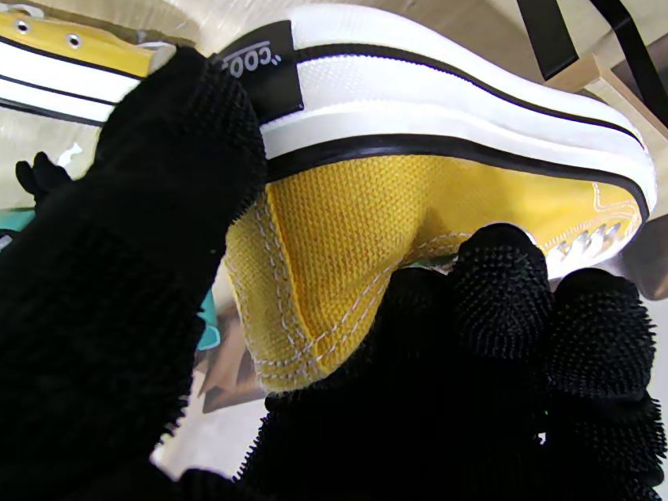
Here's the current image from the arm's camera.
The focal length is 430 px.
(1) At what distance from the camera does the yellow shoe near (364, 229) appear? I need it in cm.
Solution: 10.0 cm.
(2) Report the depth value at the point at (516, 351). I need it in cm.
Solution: 9.3 cm.
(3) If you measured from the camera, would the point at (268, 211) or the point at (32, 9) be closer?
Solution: The point at (268, 211).
